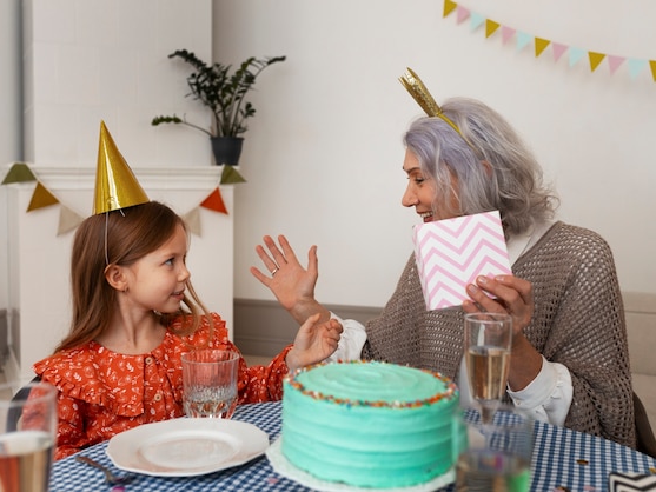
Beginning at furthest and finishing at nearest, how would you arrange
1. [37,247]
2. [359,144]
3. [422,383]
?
1. [359,144]
2. [37,247]
3. [422,383]

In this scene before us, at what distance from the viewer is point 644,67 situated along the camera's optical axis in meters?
3.56

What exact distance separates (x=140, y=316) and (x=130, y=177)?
0.33 metres

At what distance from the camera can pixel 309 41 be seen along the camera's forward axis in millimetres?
4222

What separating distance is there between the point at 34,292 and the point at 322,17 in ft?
6.83

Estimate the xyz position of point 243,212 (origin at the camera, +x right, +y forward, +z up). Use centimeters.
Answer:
(-49, 444, 19)

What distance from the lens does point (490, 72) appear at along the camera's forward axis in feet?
12.7

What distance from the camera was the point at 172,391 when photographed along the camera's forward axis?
1697 millimetres

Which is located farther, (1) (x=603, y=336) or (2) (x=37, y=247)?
(2) (x=37, y=247)

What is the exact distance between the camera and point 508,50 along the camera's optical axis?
12.6 ft

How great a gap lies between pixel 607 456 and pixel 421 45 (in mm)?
3137

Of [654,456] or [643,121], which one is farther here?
[643,121]

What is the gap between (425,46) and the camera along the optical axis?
4006mm

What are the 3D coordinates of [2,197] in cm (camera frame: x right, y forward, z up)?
(-165, 388, 25)

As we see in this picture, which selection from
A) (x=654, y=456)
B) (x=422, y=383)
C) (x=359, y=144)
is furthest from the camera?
(x=359, y=144)

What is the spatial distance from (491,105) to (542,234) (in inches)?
83.1

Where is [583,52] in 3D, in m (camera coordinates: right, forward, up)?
(1.22, 3.67, 0.93)

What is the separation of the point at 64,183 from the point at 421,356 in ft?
7.16

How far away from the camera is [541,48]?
3745 millimetres

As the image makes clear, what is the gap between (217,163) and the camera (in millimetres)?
4017

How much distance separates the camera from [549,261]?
1.83 meters

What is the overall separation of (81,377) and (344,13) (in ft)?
10.0
